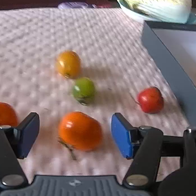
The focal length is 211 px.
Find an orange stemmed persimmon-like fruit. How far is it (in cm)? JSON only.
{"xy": [80, 130], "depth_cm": 17.4}
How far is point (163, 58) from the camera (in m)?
0.289
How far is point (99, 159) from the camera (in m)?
0.182
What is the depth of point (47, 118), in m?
0.223
